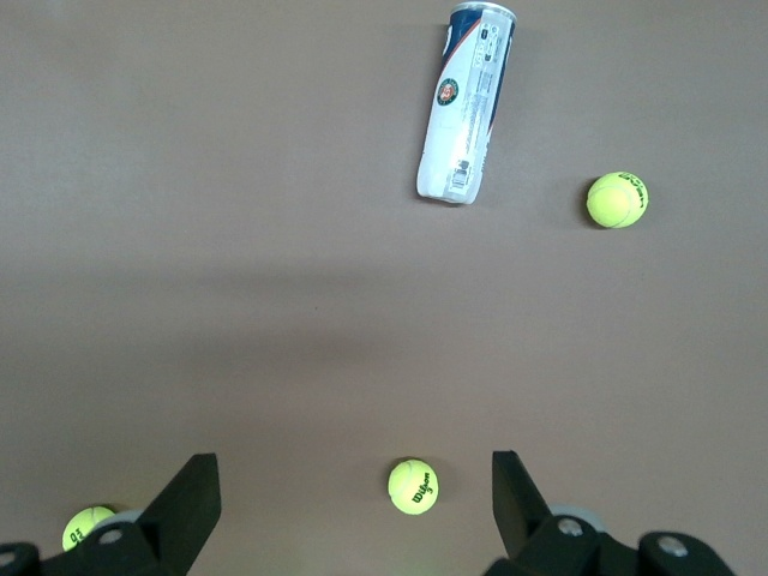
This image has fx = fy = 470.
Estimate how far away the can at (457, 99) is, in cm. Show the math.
Physical size ≈ 7.1 cm
Opposite edges: (434, 94), (495, 108)
Size in the image = √((495 − 434)² + (108 − 94)²) = 63 px
Distance from the camera = focal length × physical size / size in the image = 470 × 7.1 / 63 = 53.0 cm
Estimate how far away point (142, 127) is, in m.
0.59
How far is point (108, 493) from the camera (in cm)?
68.0
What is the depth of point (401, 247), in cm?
60.9
